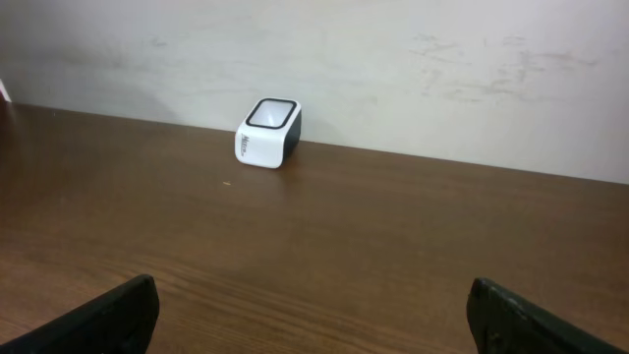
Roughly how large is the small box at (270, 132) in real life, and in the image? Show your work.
Physical size ≈ 11.2 cm
Opposite edges: (237, 128), (299, 136)
Size in the image = √((299 - 237)² + (136 - 128)²) = 63 px
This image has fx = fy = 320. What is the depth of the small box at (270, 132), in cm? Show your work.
Distance = focal length × physical size / size in the image = 320 × 11.2 / 63 = 56.9 cm
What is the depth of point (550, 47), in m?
0.468
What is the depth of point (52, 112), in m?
0.800
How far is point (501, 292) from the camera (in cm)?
8.0
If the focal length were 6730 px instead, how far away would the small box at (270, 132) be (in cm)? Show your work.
Distance = focal length × physical size / size in the image = 6730 × 11.2 / 63 = 1196.4 cm
